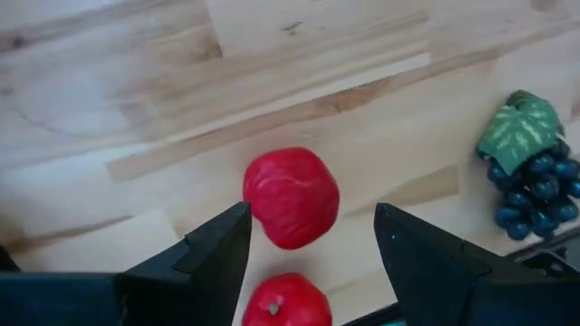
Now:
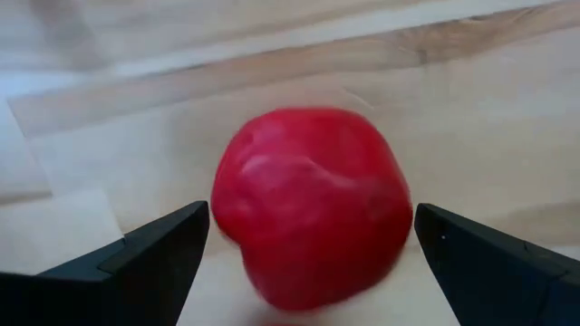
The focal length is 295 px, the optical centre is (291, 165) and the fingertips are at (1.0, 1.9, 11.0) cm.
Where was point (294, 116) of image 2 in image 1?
[277, 156]
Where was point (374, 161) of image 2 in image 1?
[317, 171]
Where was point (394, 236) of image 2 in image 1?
[332, 206]
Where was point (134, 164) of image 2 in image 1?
[182, 190]
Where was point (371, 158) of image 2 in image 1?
[316, 170]
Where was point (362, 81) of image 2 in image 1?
[307, 126]
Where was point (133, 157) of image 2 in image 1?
[181, 186]
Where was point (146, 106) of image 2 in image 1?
[187, 156]
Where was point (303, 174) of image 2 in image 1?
[287, 183]
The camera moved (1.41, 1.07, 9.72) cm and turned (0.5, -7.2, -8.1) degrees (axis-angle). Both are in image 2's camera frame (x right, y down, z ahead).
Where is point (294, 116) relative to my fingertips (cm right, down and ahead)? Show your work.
In image 1: (277, 156)
Lens distortion: small
With the camera's turn undone = (277, 156) rotated by (-0.5, 7.2, 8.1) degrees = (315, 159)
Shift in y = 159 - 116 = 43 px
Pixels from centre = 159 - 165 = -6 px
Depth = (focal length × move down - pixels from centre × move ahead) / shift = (295 × 1.07 - (-6) × 9.72) / 43 = (315.65 - (-58.32)) / 43 = 373.97 / 43 = 8.7 cm
Right of the camera = (x - centre x) × depth / focal length = (294 - 291) × 8.7 / 295 = 0.1 cm
Down from the camera = (y - centre y) × depth / focal length = (116 - 165) × 8.7 / 295 = -1.4 cm
Offset = (right, down, depth) - fingertips = (0.1, -1.4, 8.7) - (1.0, 1.9, 11.0) = (-0.9, -3.3, -2.3) cm
Would the fingertips close on that exact spot? no
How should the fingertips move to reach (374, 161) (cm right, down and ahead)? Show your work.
In image 1: (317, 171)
Lens distortion: small, but the point shifts too little to triangulate reliably
Depth by eye ≈ 9.1 cm
Right of the camera = (x - centre x) × depth / focal length = (374 - 291) × 9.1 / 295 = 2.6 cm
Down from the camera = (y - centre y) × depth / focal length = (161 - 165) × 9.1 / 295 = -0.1 cm
Offset = (right, down, depth) - fingertips = (2.6, -0.1, 9.1) - (1.0, 1.9, 11.0) = (1.6, -2.0, -1.9) cm
Would the fingertips close on that exact spot? no
